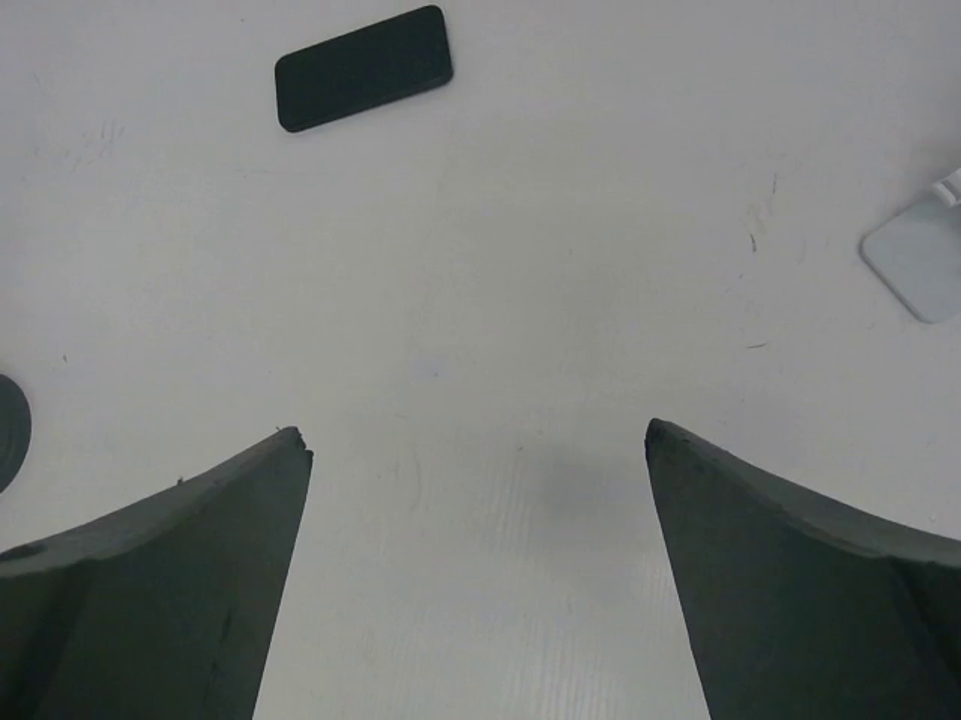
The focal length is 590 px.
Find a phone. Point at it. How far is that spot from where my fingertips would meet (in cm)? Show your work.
Where the fingertips would meet: at (476, 437), depth ≈ 14.9 cm
Phone: at (362, 69), depth ≈ 46.2 cm
Ahead = object depth − fingertip depth = 46.2 − 14.9 = 31.3 cm
Right of the fingertips ≈ -9.3 cm
Down from the fingertips ≈ -25.4 cm
Straight-line distance = √(ahead² + right² + down²) = √(31.3² + (-9.3)² + (-25.4)²) = 41.4 cm
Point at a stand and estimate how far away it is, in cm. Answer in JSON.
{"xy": [921, 263], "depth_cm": 35.0}
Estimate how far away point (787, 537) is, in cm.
8.2
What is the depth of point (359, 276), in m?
0.432
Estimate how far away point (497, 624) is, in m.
0.364
